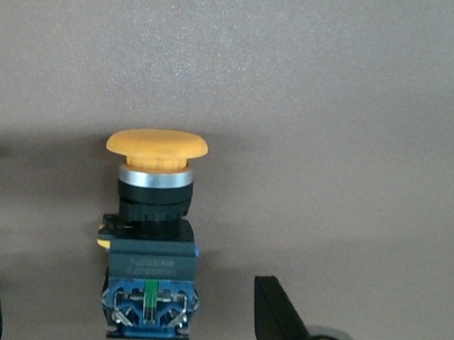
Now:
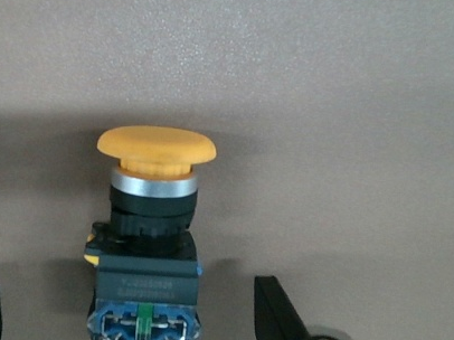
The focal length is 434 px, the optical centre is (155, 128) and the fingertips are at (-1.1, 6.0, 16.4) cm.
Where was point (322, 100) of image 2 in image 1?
[300, 102]
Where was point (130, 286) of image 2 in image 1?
[137, 265]
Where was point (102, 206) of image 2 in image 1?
[111, 200]
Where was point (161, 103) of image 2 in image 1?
[160, 109]
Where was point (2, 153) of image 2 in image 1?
[23, 156]
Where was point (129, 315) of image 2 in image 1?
[137, 291]
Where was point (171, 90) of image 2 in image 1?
[168, 97]
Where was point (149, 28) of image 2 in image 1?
[147, 44]
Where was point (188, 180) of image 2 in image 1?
[185, 173]
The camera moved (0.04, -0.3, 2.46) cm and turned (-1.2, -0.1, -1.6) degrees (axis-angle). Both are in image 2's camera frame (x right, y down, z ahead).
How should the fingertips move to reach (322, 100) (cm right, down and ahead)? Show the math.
Match in image 1: (300, 102)
Lens distortion: small
With the camera's turn undone = (300, 102) rotated by (1.2, 0.1, 1.6) degrees = (302, 97)
Disparity in x = 302 - 322 = -20 px
Pixels from centre = 302 - 155 = 147 px
Depth = (focal length · move right - pixels from centre · move ahead) / disparity = (434 · 0.04 - 147 · 2.46) / (-20) = (17.36 - 361.62) / (-20) = -344.26 / (-20) = 17.2 cm
Right of the camera = (x - centre x) · depth / focal length = (322 - 155) · 17.2 / 434 = 6.6 cm
Down from the camera = (y - centre y) · depth / focal length = (100 - 128) · 17.2 / 434 = -1.1 cm
Offset = (right, down, depth) - fingertips = (6.6, -1.1, 17.2) - (-1.1, 6.0, 16.4) = (7.7, -7.1, 0.8) cm
Between the fingers? no
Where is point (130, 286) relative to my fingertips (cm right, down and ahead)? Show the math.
Match in image 1: (137, 265)
Lens distortion: small
With the camera's turn undone = (137, 265) rotated by (1.2, 0.1, 1.6) degrees = (134, 255)
Disparity in y = 255 - 286 = -31 px
Pixels from centre = 255 - 128 = 127 px
Depth = (focal length · move down - pixels from centre · move ahead) / disparity = (434 · (-0.3) - 127 · 2.46) / (-31) = (-130.2 - 312.42) / (-31) = -442.62 / (-31) = 14.3 cm
Right of the camera = (x - centre x) · depth / focal length = (130 - 155) · 14.3 / 434 = -0.8 cm
Down from the camera = (y - centre y) · depth / focal length = (286 - 128) · 14.3 / 434 = 5.2 cm
Offset = (right, down, depth) - fingertips = (-0.8, 5.2, 14.3) - (-1.1, 6.0, 16.4) = (0.3, -0.8, -2.1) cm
Between the fingers? yes
